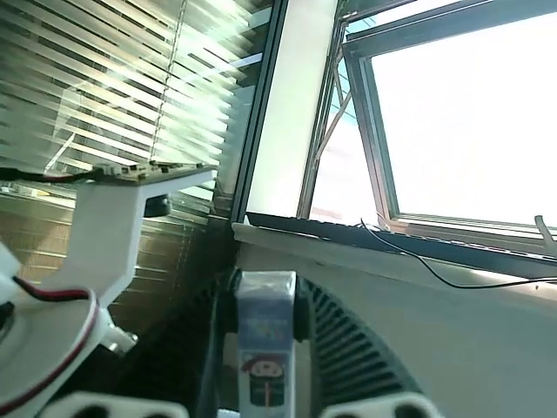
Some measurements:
How far are the spot at 486,146 and the spot at 329,336 from each other? Report lengths in centimetres. Answer in JSON. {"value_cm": 63.7}
The spot at 181,158 and the spot at 492,97: distance? Report lengths in centimetres. Answer in JSON. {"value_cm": 50.0}
Estimate the extra distance from the camera to the spot at 486,146 compared with the spot at 329,336. Report lengths in centimetres. Answer in JSON. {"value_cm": 54.2}
I want to know how far the spot at 144,102 is from the spot at 480,168. Report lengths in centimetres. Answer in JSON. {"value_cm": 54.8}
